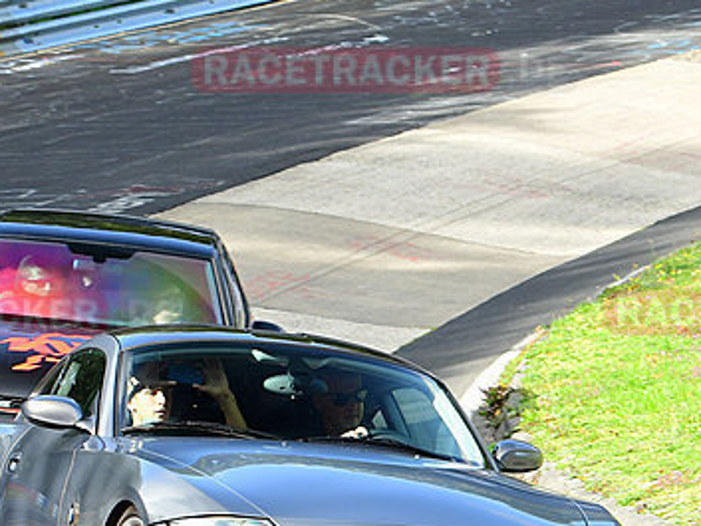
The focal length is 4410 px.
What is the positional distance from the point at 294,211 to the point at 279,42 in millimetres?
15257

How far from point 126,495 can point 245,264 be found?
24118 millimetres

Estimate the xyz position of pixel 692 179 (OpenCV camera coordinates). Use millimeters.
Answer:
(3531, -862, 45595)

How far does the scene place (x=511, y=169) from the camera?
151ft

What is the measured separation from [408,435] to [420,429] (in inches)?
5.9

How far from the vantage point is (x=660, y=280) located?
35798 millimetres

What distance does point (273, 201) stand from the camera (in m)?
43.8

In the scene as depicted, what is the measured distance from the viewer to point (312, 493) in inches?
597

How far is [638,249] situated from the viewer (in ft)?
132

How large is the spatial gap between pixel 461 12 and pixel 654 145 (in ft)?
43.2

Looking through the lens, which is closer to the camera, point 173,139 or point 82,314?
point 82,314

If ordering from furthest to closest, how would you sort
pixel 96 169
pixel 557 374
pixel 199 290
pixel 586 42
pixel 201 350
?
1. pixel 586 42
2. pixel 96 169
3. pixel 557 374
4. pixel 199 290
5. pixel 201 350

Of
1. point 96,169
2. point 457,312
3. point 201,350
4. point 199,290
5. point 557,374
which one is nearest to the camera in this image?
point 201,350

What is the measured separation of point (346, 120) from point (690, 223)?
31.4 feet

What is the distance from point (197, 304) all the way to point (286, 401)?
853cm

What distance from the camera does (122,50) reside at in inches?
2317

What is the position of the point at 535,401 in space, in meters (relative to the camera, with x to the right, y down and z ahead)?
(1.25, 0.94, 29.84)

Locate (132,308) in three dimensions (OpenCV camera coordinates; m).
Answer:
(-1.30, 0.27, 26.20)

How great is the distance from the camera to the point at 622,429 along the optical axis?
2777 cm

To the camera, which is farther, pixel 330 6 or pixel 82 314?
pixel 330 6

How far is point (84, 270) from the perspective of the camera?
1046 inches

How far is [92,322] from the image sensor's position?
25982mm

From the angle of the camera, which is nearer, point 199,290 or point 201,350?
point 201,350
